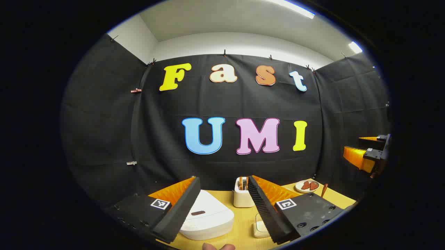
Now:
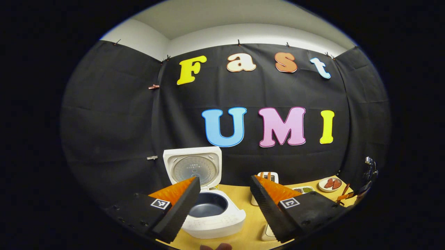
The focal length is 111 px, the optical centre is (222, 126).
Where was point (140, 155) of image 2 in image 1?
[120, 160]
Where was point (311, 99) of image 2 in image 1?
[285, 110]
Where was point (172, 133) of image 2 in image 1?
[152, 139]
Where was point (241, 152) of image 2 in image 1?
[219, 159]
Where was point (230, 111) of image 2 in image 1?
[209, 120]
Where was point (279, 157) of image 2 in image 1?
[255, 163]
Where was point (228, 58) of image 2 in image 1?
[212, 68]
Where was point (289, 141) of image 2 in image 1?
[264, 149]
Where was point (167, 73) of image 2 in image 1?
[150, 77]
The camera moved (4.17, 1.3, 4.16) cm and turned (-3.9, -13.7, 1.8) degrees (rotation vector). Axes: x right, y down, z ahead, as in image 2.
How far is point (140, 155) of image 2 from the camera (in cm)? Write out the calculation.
In image 1: (120, 160)
Lens distortion: too large to triangulate
Estimated depth: about 72.1 cm
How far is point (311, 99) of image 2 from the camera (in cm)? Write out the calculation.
In image 1: (285, 110)
Lens distortion: too large to triangulate
Estimated depth: about 62.1 cm
